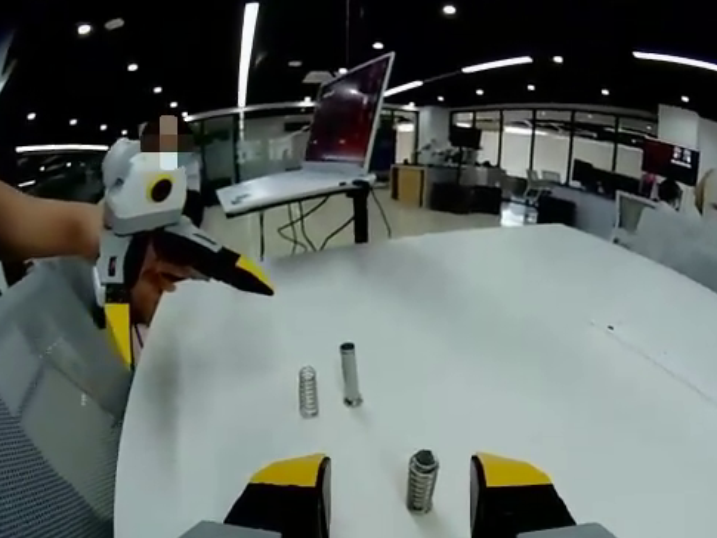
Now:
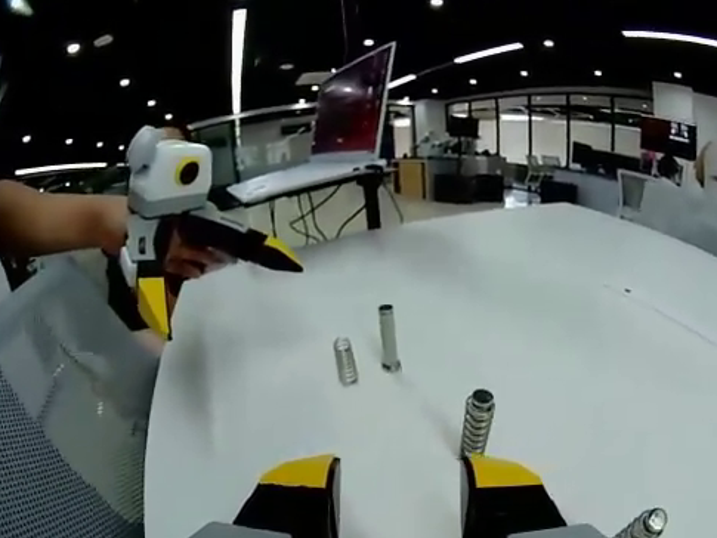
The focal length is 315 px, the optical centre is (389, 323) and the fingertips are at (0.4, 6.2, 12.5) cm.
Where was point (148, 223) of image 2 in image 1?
[120, 241]
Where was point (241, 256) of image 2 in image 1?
[213, 275]
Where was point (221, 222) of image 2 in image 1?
[194, 239]
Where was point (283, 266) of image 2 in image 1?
[254, 289]
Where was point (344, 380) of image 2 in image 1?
[305, 412]
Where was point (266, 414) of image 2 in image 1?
[228, 440]
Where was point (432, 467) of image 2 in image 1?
[387, 508]
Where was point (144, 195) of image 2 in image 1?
[115, 212]
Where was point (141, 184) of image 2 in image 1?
[113, 199]
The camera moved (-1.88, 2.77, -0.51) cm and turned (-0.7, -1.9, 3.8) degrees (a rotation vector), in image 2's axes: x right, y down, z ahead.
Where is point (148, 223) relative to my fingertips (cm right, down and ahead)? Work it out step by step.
Same point in image 1: (120, 241)
Lens distortion: too large to triangulate
Estimated depth ≈ 18.4 cm
Right of the camera ≈ -18.9 cm
Down from the camera ≈ -7.8 cm
From the fingertips = (right, down, depth) - fingertips = (-18.9, -7.8, 18.4) - (0.4, 6.2, 12.5) = (-19.3, -14.0, 5.9) cm
Is that point where the fingertips would close? no
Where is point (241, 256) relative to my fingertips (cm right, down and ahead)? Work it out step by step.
Same point in image 1: (213, 275)
Lens distortion: too large to triangulate
Estimated depth ≈ 26.7 cm
Right of the camera ≈ -13.8 cm
Down from the camera ≈ -6.3 cm
From the fingertips = (right, down, depth) - fingertips = (-13.8, -6.3, 26.7) - (0.4, 6.2, 12.5) = (-14.2, -12.5, 14.2) cm
Is that point where the fingertips would close? no
